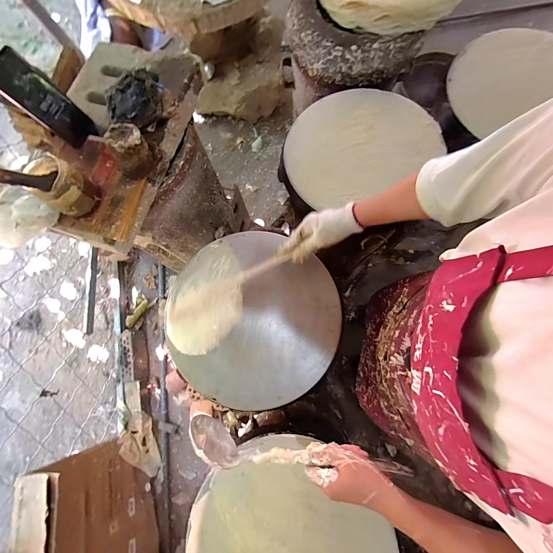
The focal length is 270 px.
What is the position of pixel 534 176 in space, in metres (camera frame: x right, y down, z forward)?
(0.246, -0.095, 0.264)

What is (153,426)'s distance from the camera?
4.291 feet

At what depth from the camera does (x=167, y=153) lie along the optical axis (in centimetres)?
61.2

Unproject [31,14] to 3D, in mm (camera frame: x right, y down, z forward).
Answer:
(-1250, -1334, 1358)

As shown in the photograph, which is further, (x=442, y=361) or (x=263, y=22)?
(x=263, y=22)

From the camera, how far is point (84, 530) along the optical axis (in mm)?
1043

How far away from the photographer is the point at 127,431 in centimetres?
130.6

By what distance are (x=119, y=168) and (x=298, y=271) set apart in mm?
444

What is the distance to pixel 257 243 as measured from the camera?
63.8cm

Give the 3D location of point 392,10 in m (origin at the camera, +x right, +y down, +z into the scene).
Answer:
(0.284, -0.655, 0.675)

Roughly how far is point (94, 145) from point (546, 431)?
810 mm

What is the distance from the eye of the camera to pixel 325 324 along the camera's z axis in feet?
1.957

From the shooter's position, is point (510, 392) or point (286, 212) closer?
point (510, 392)

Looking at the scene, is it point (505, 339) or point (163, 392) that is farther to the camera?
point (163, 392)

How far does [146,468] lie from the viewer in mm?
1278

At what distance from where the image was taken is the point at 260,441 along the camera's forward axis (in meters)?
0.555

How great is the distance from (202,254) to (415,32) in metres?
0.823

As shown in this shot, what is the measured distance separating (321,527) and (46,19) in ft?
7.943

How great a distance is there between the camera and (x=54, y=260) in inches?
67.36

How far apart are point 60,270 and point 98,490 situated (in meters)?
1.259

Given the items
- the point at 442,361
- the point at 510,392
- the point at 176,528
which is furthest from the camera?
the point at 176,528

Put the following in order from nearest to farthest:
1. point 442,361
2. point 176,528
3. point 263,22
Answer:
1. point 442,361
2. point 176,528
3. point 263,22

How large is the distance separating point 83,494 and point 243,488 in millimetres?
999
